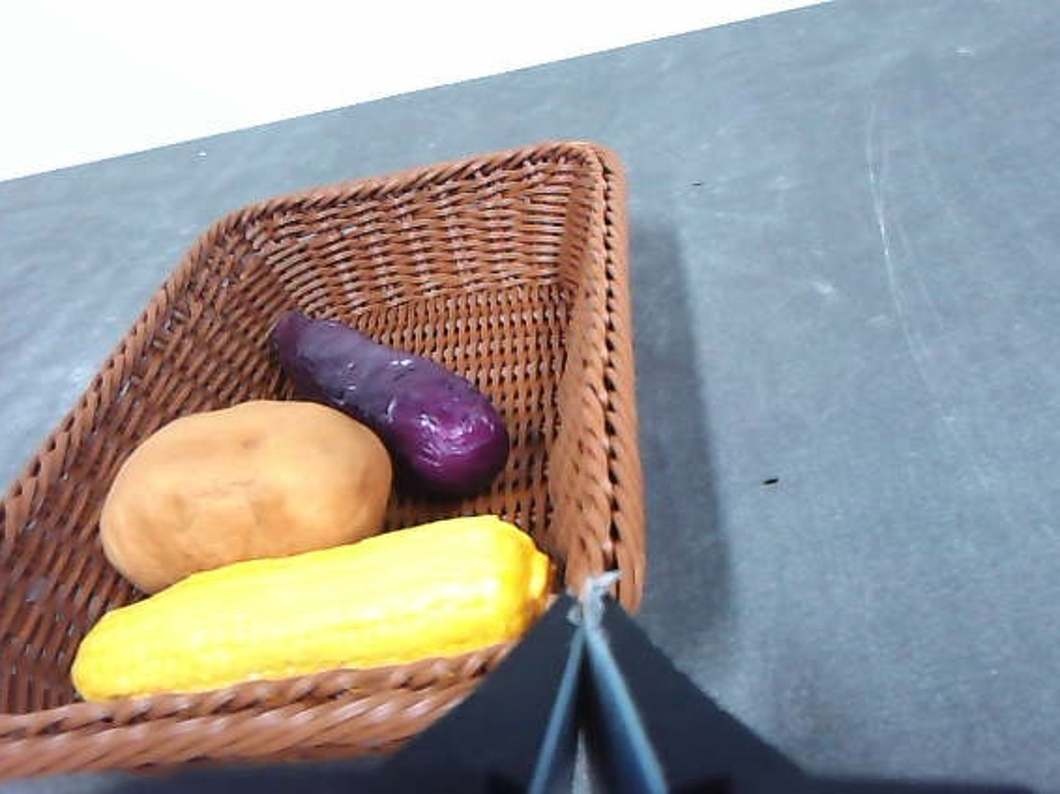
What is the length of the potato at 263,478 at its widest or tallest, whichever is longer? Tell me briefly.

It's 3.3 inches long.

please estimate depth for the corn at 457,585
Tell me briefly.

Estimated at 8.4 inches.

